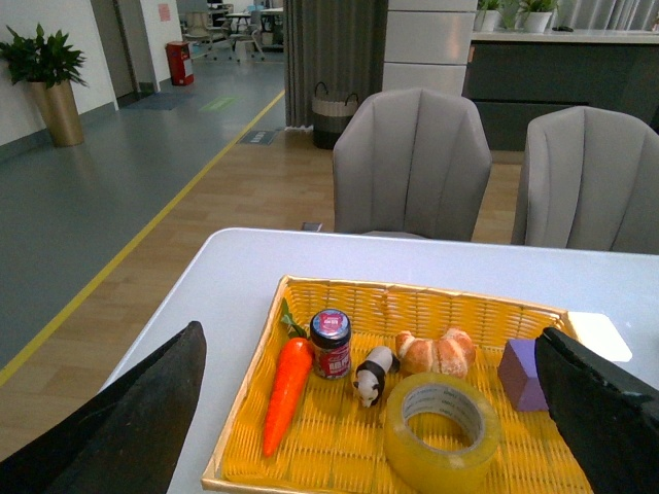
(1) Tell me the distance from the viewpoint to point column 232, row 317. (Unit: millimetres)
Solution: 618 millimetres.
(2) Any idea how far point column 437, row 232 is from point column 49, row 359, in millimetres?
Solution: 1411 millimetres.
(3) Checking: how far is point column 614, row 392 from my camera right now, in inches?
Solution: 2.9 inches.
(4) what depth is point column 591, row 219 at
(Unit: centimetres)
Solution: 106.5 centimetres.
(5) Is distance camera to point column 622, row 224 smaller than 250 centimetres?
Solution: Yes.
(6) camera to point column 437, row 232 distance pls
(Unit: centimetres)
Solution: 118.1 centimetres.
